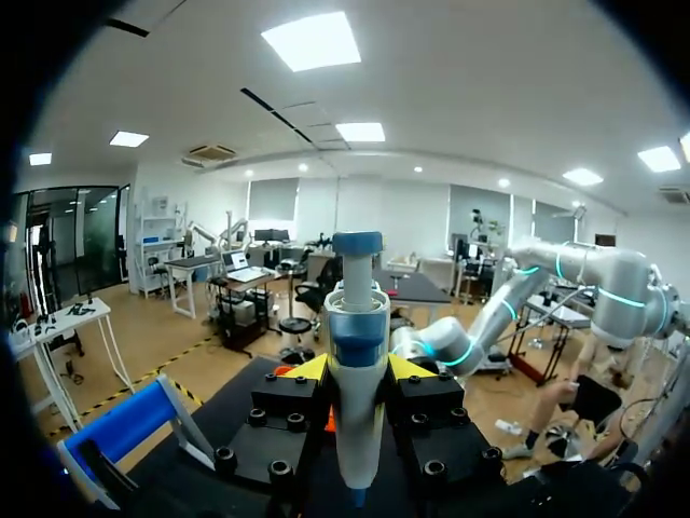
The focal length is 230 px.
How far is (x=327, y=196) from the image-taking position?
5.31 meters

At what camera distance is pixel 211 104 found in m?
1.60

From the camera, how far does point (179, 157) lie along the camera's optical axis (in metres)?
2.93

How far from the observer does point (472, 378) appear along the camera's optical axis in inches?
72.06

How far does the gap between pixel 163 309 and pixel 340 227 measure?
414.8cm

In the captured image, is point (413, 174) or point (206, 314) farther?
point (413, 174)

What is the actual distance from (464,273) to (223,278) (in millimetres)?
4215

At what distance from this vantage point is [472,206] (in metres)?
4.79

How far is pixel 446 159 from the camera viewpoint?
319.0cm

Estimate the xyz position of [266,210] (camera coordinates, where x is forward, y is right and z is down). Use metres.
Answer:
(5.674, -2.399, -1.587)

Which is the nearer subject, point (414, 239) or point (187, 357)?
point (187, 357)

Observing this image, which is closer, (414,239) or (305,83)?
(305,83)

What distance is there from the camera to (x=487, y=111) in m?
1.63

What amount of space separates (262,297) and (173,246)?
114.02 inches

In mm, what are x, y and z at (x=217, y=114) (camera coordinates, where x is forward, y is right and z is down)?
(1870, -1650, -1842)

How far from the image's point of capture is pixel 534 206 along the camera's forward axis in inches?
168.28

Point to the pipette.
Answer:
[356, 317]

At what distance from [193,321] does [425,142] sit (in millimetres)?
4122
